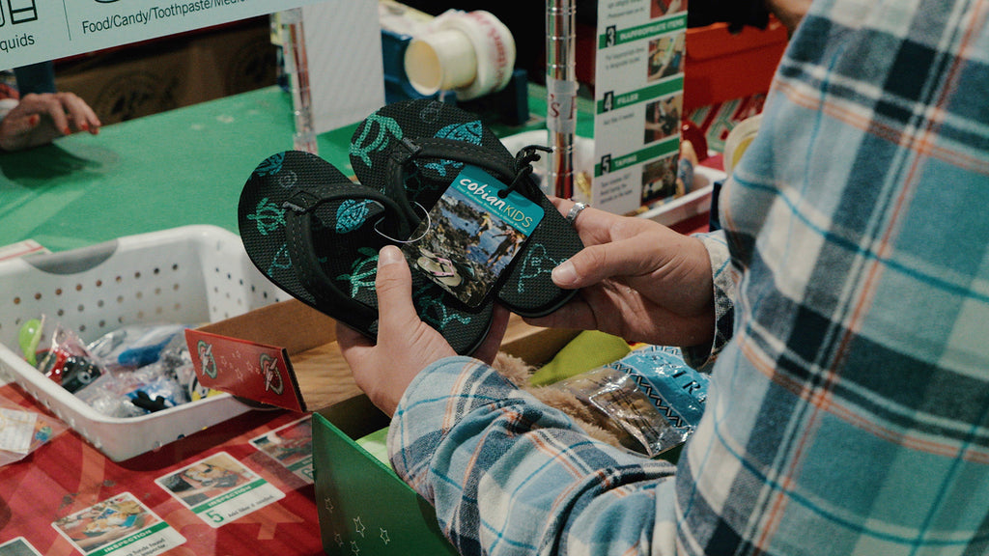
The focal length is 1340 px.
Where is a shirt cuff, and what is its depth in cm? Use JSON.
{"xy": [438, 412], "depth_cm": 71.2}
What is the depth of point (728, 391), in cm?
60.8
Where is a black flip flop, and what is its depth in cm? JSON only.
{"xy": [336, 245], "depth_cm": 91.2}
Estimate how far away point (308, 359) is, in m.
1.009
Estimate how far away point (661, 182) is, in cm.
122.6
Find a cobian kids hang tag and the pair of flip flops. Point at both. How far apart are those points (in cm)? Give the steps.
Cobian kids hang tag: pixel (471, 235), depth ≈ 90.7 cm
Pair of flip flops: pixel (389, 208), depth ≈ 92.1 cm
Offset in the image plane ≈ 5.9 cm
Depth offset = 92.1 − 90.7 = 1.4 cm
Distance = √(offset in the image plane² + depth offset²) = √(5.9² + 1.4²) = 6.1 cm
